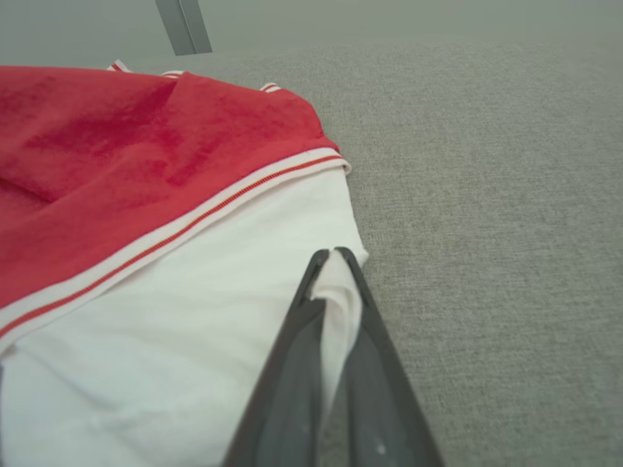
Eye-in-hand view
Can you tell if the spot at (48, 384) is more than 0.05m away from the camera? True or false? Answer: True
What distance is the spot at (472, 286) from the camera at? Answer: 12.4cm
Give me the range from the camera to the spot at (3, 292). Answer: 12.4cm
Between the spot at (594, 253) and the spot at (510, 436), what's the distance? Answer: 8.6cm
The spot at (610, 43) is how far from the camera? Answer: 27.7cm
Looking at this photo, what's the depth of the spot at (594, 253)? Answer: 12.9cm
